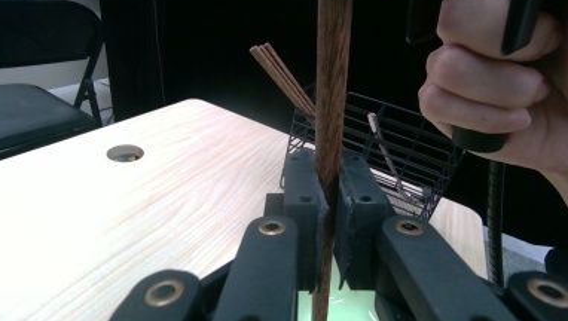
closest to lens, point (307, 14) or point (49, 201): point (49, 201)
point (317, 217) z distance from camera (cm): 7.8
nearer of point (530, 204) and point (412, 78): point (412, 78)
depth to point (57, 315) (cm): 26.9
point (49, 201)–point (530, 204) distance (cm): 152.5
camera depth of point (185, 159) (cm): 49.7
